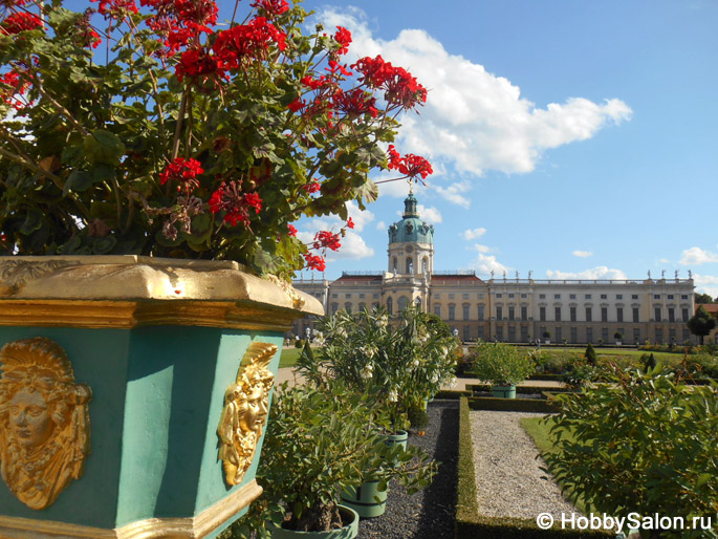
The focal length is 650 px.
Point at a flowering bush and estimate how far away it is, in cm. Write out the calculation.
Position in the image: (324, 457)
Opposite edges: (232, 535), (387, 424)
Size in pixels = √((387 - 232)² + (535 - 424)²) = 191 px
Real size ≈ 112.8 cm
Distance = focal length · real size / size in pixels = 650 · 112.8 / 191 = 383.9 cm
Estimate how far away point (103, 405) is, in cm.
242.5
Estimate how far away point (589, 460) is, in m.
3.750
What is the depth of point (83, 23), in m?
2.650
